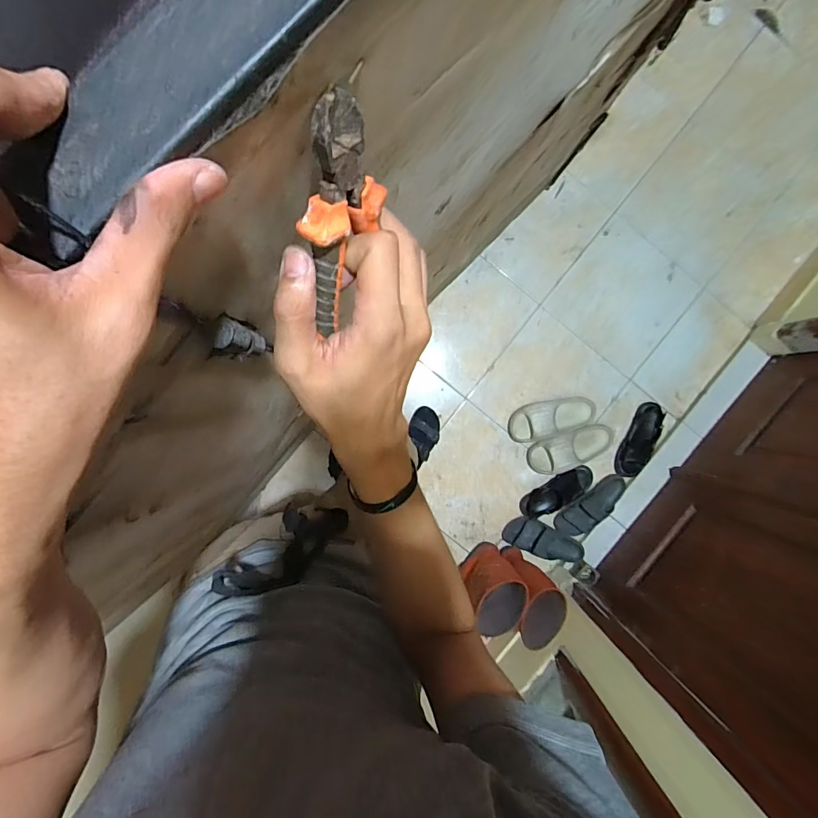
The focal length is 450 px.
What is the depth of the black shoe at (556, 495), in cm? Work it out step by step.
Opposite edges: (522, 514), (591, 471)
True span across the line of sight ≈ 27.9 cm
Apparent span = √((591 − 522)² + (514 − 471)²) = 81 px
Depth = focal length × true span ÷ apparent span = 450 × 27.9 ÷ 81 = 155.0 cm
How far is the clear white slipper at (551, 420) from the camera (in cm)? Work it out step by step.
Opposite edges: (507, 431), (593, 403)
True span across the line of sight ≈ 30.7 cm
Apparent span = √((593 − 507)² + (431 − 403)²) = 90 px
Depth = focal length × true span ÷ apparent span = 450 × 30.7 ÷ 90 = 153.5 cm
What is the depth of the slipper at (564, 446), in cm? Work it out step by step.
Opposite edges: (527, 463), (613, 435)
True span across the line of sight ≈ 30.8 cm
Apparent span = √((613 − 527)² + (463 − 435)²) = 90 px
Depth = focal length × true span ÷ apparent span = 450 × 30.8 ÷ 90 = 154.0 cm
